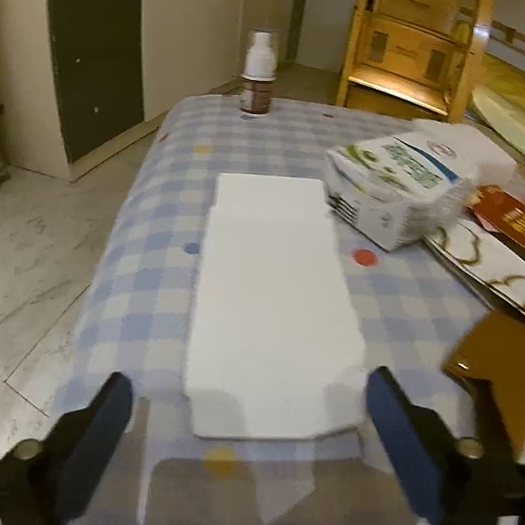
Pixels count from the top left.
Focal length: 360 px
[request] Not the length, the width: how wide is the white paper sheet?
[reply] 7.9cm
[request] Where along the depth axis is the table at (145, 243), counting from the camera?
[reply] 19.8cm
